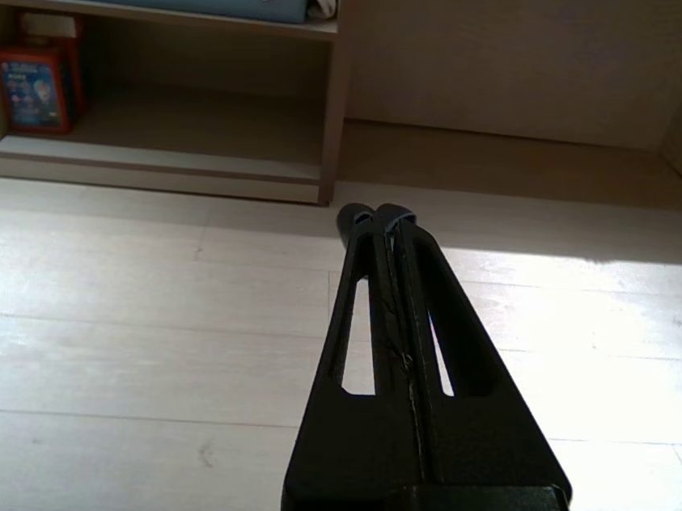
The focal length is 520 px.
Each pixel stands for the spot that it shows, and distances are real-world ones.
**Question:** I'd like to know the distance between point (100, 272) and point (591, 343).
**Answer:** Roughly 100.6 cm

**Question:** Please determine whether point (591, 343) is closer to the camera than point (276, 383).
**Answer:** Nope

**Question:** I'd like the distance from the camera to point (100, 272).
**Answer:** Roughly 105.8 cm

**Question:** Given point (150, 238) and point (620, 227), return the one closer to the camera.
**Answer:** Point (150, 238)

**Question:** Depth to point (436, 96), please.
**Answer:** Roughly 170.6 cm

**Question:** What is the distance between the camera and point (405, 89)?
**Answer:** Roughly 169.1 cm

